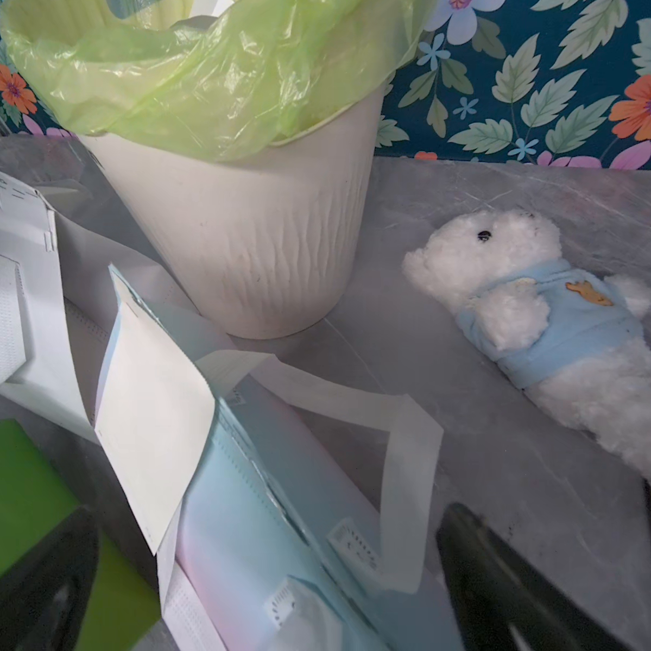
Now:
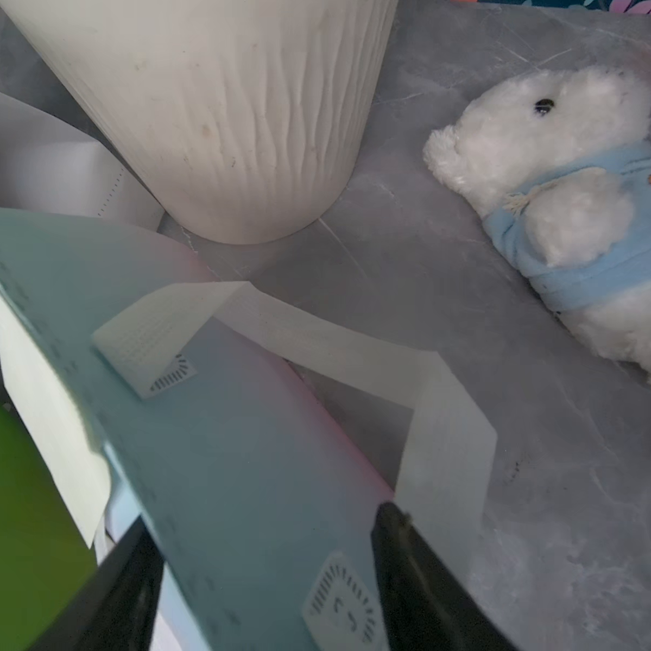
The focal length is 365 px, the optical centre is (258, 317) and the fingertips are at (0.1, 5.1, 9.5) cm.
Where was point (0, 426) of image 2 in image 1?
[56, 491]
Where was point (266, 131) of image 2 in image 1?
[282, 258]
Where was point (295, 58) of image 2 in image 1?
[302, 216]
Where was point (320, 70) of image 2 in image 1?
[318, 221]
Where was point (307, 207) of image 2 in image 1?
[313, 308]
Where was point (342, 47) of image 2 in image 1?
[333, 207]
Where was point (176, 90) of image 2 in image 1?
[224, 236]
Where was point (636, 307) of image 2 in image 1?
[573, 380]
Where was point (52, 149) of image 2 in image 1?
[131, 271]
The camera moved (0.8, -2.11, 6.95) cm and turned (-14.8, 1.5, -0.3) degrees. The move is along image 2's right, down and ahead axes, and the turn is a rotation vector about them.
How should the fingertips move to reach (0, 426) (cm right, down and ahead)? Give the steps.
Same point in image 1: (56, 491)
Lens distortion: small
With the camera's turn undone = (56, 491) rotated by (14.8, -1.5, 0.3) degrees = (60, 386)
Shift in x = 60 − 0 = 60 px
Pixels from centre = 60 − 258 = -198 px
Depth = (focal length × move right − pixels from centre × move ahead) ÷ shift = (365 × 0.8 − (-198) × 6.95) ÷ 60 = (292 − (-1376.1)) ÷ 60 = 1668.1 ÷ 60 = 27.8 cm
Right of the camera ≈ -19.8 cm
Down from the camera ≈ 7.8 cm
Offset = (right, down, depth) − fingertips = (-19.8, 7.8, 27.8) − (0.1, 5.1, 9.5) = (-19.9, 2.7, 18.3) cm
If I closed now, would that point be between the fingertips? no
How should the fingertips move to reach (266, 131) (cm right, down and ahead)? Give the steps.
Same point in image 1: (282, 258)
Lens distortion: small, but non-square pixels can throw off triangulation
Estimated depth ≈ 20.5 cm
Right of the camera ≈ 0.4 cm
Down from the camera ≈ -9.8 cm
Offset = (right, down, depth) − fingertips = (0.4, -9.8, 20.5) − (0.1, 5.1, 9.5) = (0.3, -14.9, 11.0) cm
If I closed now, would that point be between the fingertips? no
